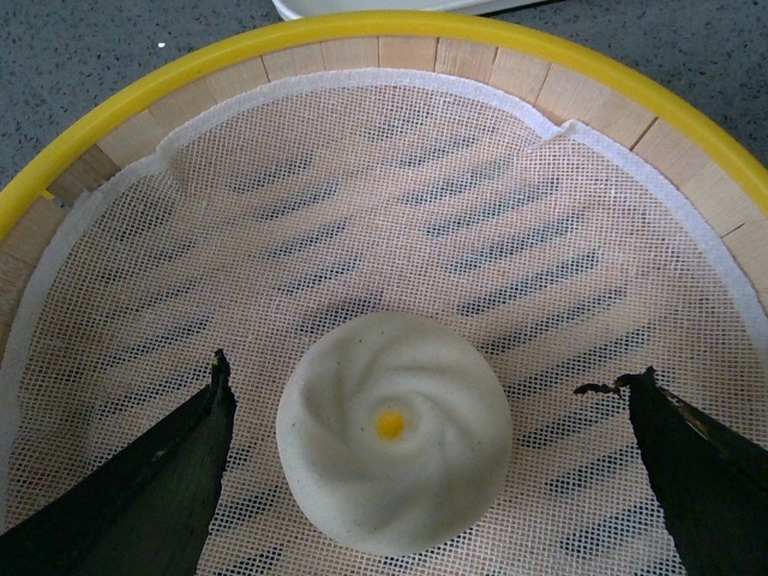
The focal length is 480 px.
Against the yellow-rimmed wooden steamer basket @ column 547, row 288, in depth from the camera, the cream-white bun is closer.
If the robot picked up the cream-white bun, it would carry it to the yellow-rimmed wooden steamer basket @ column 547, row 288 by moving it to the right in the frame.
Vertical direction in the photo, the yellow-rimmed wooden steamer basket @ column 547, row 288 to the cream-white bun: down.
